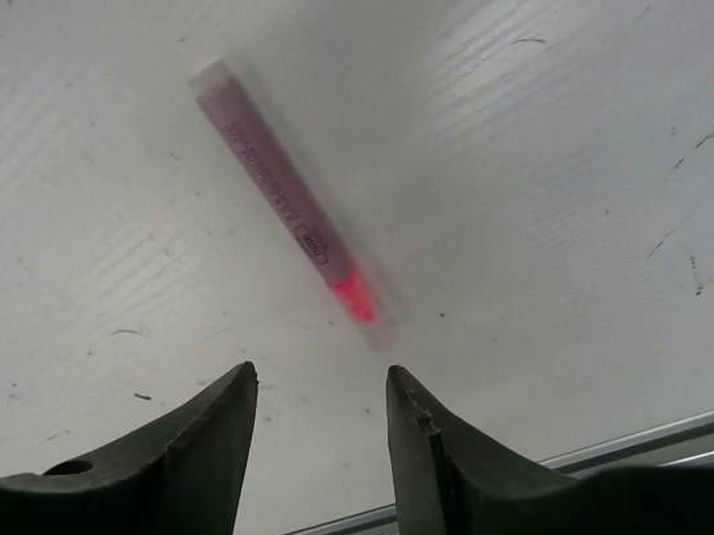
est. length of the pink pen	0.11 meters.
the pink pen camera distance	0.16 meters.
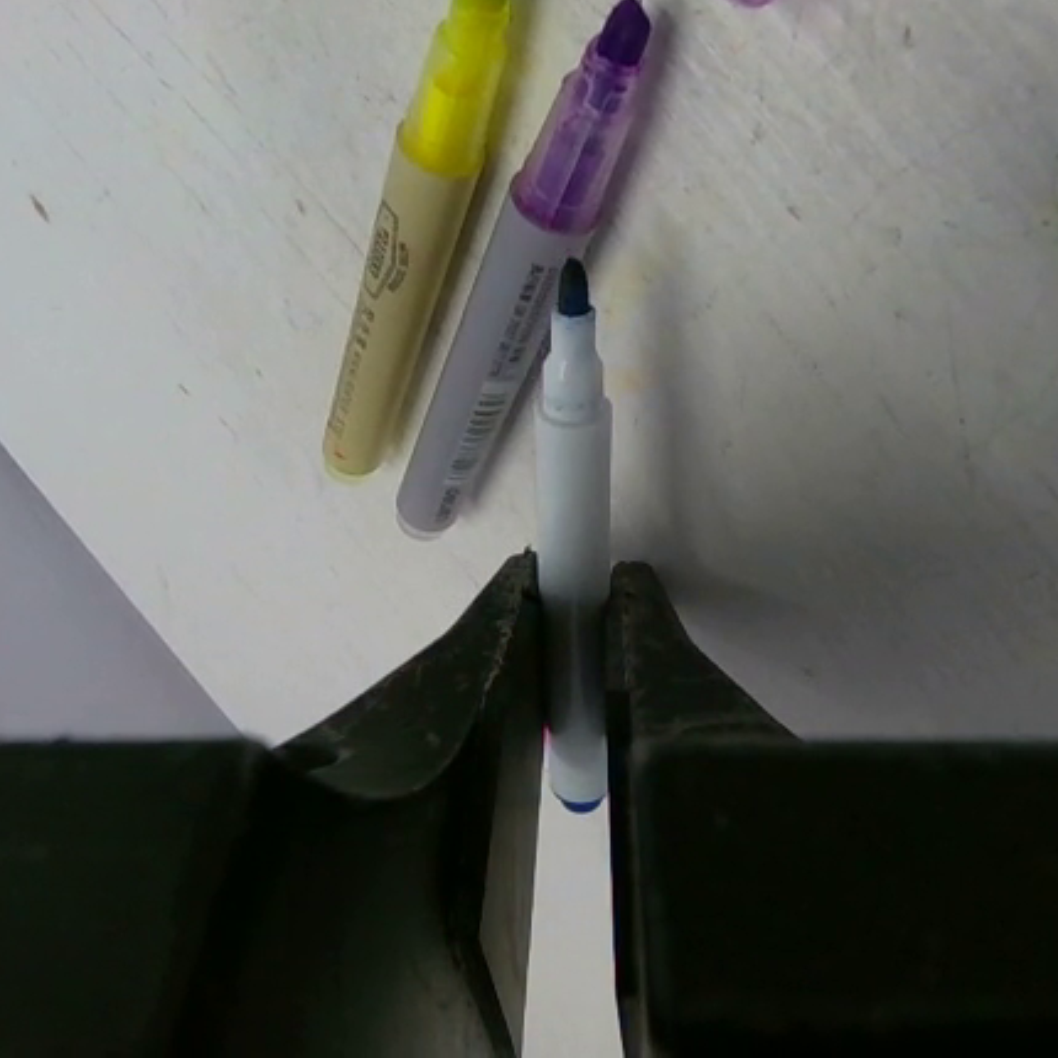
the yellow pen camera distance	0.11 meters.
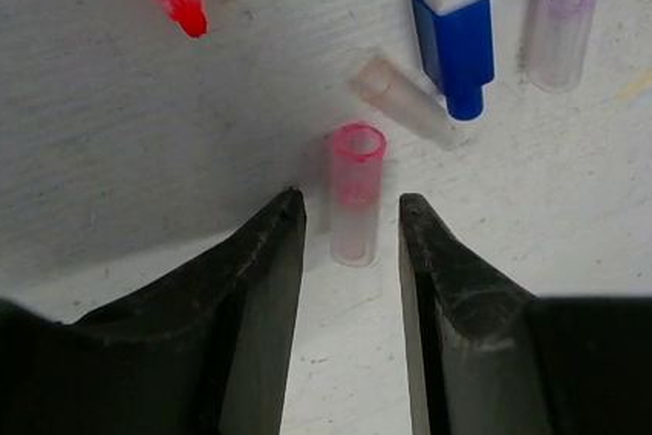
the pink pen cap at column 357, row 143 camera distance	0.14 meters.
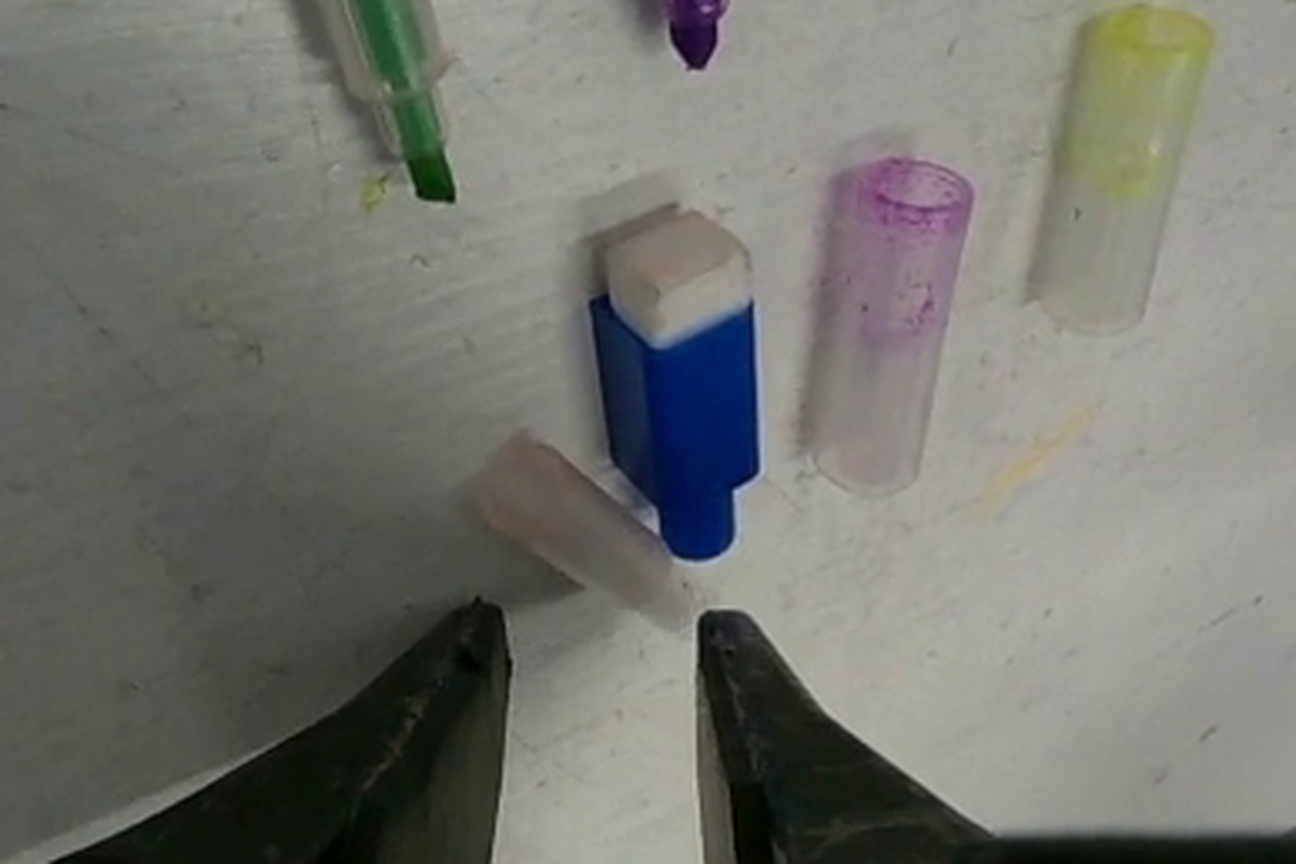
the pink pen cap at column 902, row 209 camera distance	0.14 meters.
